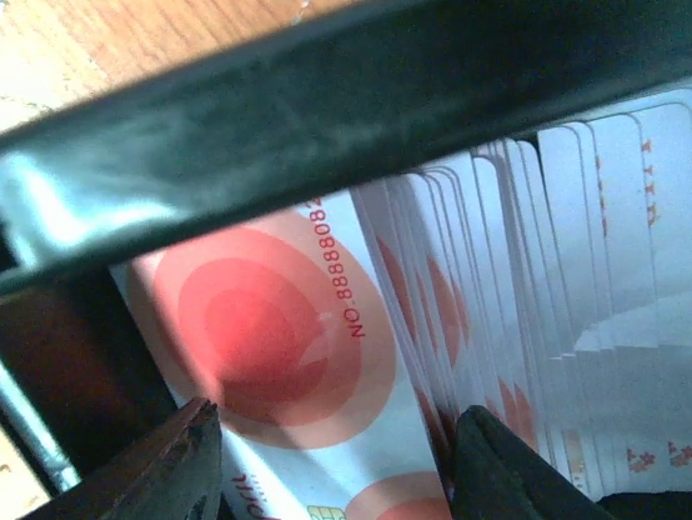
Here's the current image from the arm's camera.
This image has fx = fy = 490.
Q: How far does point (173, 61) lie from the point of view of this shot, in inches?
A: About 3.8in.
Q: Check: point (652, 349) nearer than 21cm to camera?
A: yep
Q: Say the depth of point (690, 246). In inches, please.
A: It's 3.4in away.
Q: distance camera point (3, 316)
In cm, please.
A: Roughly 7.3cm from the viewpoint.
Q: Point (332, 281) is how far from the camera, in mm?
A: Estimated at 79mm.
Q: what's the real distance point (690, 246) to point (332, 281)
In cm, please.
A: Straight line: 6.3cm.
